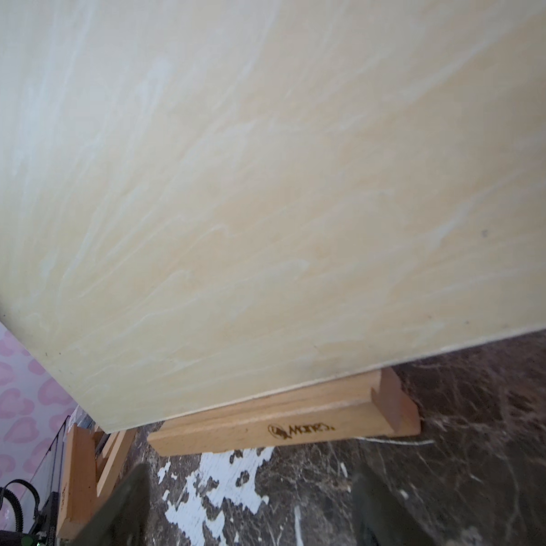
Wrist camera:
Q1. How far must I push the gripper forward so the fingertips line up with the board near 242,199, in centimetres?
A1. 5.3 centimetres

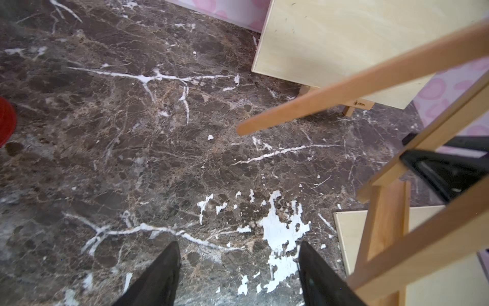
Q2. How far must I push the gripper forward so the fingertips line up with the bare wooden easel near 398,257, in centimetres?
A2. 1.1 centimetres

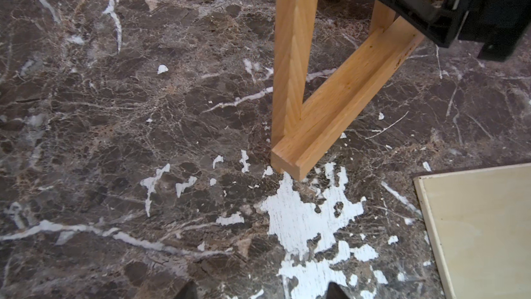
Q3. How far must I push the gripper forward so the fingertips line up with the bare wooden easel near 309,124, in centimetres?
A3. 9.7 centimetres

